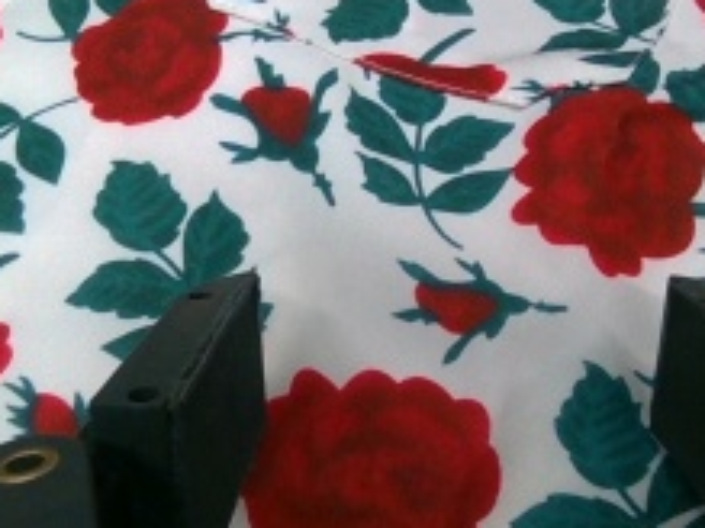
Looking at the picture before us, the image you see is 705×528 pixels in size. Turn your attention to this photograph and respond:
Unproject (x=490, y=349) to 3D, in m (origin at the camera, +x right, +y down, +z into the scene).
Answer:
(0.026, 0.016, 0.129)

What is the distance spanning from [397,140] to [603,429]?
0.075 m

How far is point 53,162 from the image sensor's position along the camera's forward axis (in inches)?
6.21

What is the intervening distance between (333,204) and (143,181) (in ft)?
0.138

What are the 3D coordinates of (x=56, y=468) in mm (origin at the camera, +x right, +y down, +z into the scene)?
(-27, 19, 65)

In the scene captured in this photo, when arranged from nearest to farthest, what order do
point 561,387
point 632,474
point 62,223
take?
1. point 632,474
2. point 561,387
3. point 62,223

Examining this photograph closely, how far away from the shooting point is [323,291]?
137mm

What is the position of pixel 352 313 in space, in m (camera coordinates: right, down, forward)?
(0.000, 0.010, 0.135)

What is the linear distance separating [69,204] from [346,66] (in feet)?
0.224

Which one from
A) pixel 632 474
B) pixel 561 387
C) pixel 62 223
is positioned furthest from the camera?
pixel 62 223

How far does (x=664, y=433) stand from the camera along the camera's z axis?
0.304ft

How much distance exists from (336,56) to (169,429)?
0.117 m

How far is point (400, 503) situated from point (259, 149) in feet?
0.264

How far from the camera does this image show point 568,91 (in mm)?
156

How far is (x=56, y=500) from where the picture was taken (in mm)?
60

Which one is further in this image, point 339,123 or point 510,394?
point 339,123

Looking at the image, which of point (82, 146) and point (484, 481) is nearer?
point (484, 481)

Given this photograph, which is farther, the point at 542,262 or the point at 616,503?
the point at 542,262

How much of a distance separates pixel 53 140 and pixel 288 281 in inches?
2.59

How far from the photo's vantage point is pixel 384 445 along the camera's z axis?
4.80 inches

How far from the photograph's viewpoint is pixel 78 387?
0.134 meters

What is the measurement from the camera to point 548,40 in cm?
16.5

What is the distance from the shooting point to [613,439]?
10.9 centimetres
